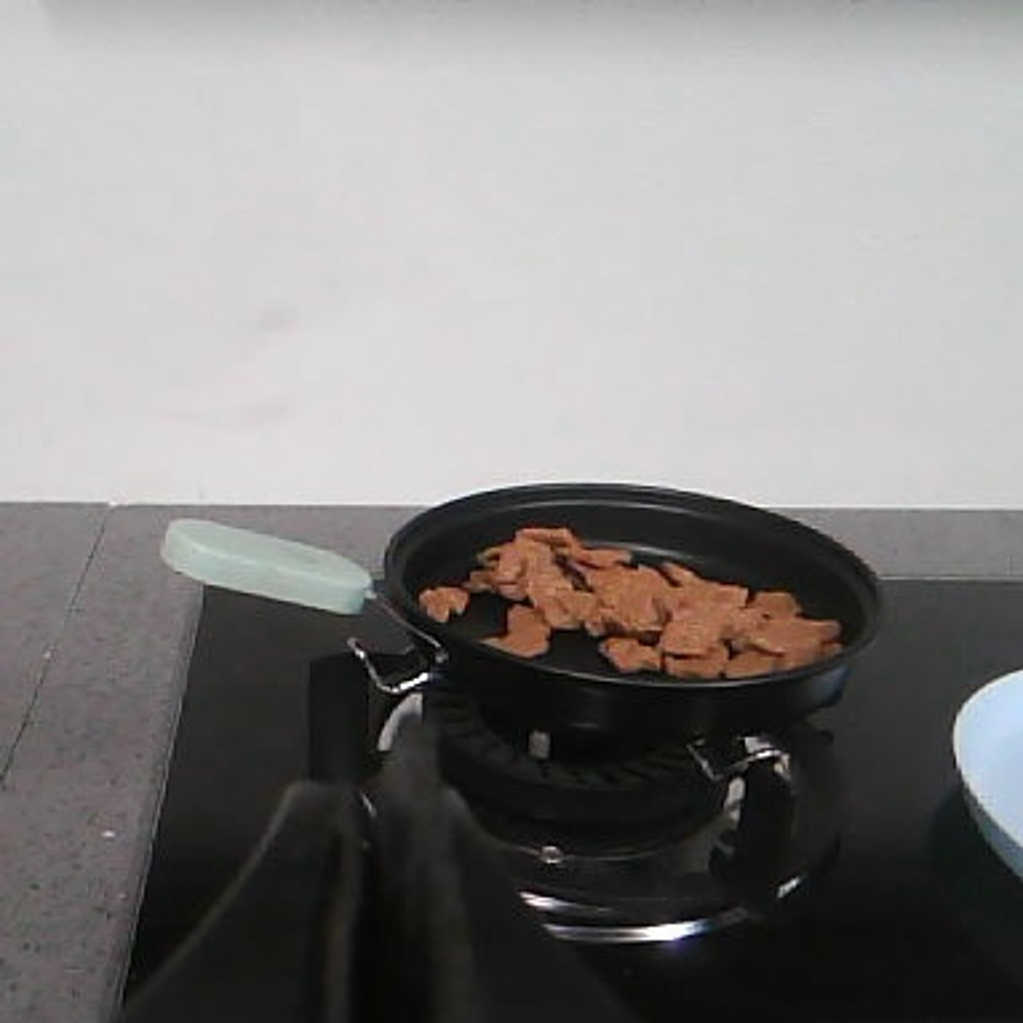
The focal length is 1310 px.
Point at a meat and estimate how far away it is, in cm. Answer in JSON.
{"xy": [671, 621], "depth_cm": 43.6}
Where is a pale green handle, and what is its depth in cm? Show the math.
Location: (233, 559)
Edges: (165, 542), (370, 590)
Apparent span = √((370 - 165)² + (590 - 542)²) = 211 px
True span ≈ 6.4 cm
Depth = focal length · true span / apparent span = 1310 · 6.4 / 211 = 39.7 cm
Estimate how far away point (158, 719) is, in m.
0.520
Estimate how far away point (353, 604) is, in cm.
39.7
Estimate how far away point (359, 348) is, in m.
0.684
